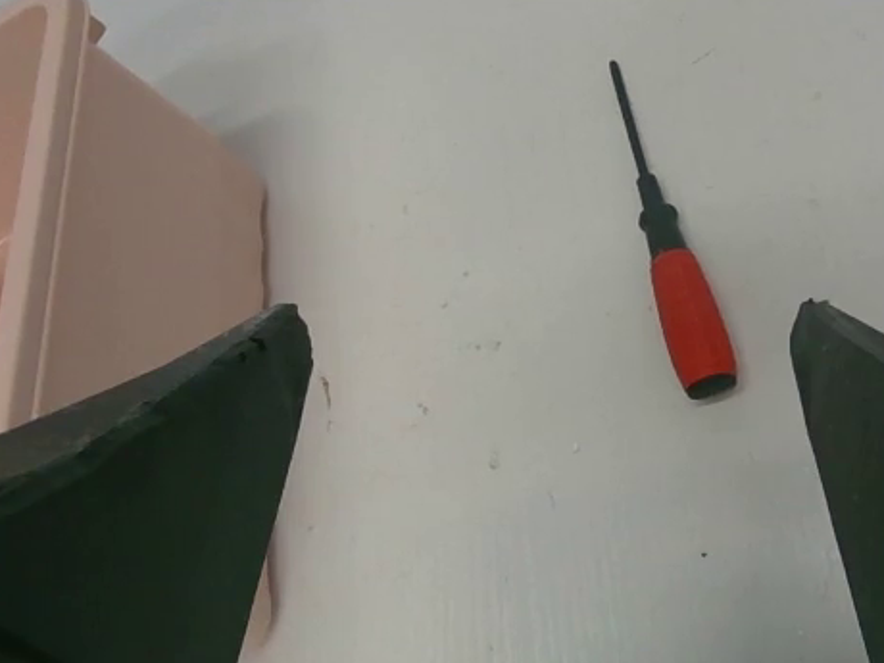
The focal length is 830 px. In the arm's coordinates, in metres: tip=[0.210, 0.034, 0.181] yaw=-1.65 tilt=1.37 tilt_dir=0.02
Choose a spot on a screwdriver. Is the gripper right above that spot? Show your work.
Screwdriver: at (687, 304)
Where the gripper would land: (759, 473)
Gap right in the image ~ -0.017 m
Gap up in the image ~ 0.058 m
Image right, in the arm's axes = (cos(yaw), sin(yaw)) = (cos(-1.65), sin(-1.65)) = (-0.079, -0.997)
Image up, in the arm's axes = (-sin(yaw), cos(yaw)) = (0.997, -0.079)
Move = gap right * image right + gap up * image up = -0.017 * (-0.079, -0.997) + 0.058 * (0.997, -0.079) = (0.059, 0.012) m
Target = tip + move = (0.210, 0.034) + (0.059, 0.012) = (0.269, 0.046) m
Distance to move = sqrt(0.059**2 + 0.012**2) = 0.060 m
Lined up (within 0.02 m)? 0.060 >= 0.02, so no
